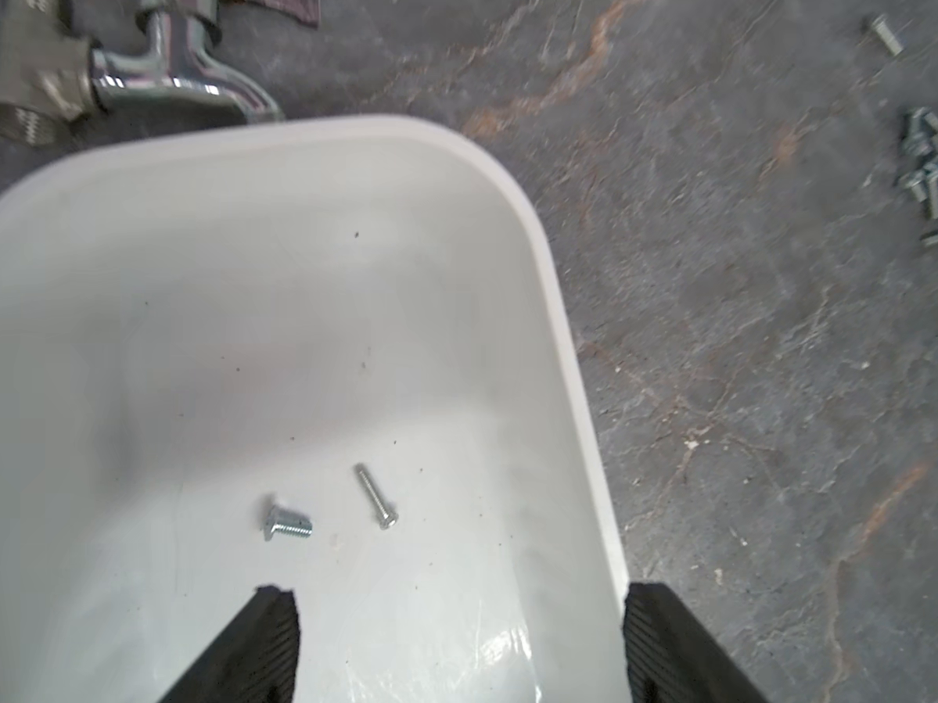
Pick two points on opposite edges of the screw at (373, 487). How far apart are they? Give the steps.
Real size ≈ 2.4 cm
Edge pixels: (362, 464), (391, 525)
Size in the image = √((391 − 362)² + (525 − 464)²) = 68 px
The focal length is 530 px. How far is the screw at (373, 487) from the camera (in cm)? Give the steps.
Distance from the camera = focal length × real size ÷ size in the image = 530 × 2.4 ÷ 68 = 18.7 cm
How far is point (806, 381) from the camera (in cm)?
25.7
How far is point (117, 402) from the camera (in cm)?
18.3
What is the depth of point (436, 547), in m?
0.203
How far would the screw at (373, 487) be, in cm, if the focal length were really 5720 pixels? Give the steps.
Distance from the camera = focal length × real size ÷ size in the image = 5720 × 2.4 ÷ 68 = 201.9 cm
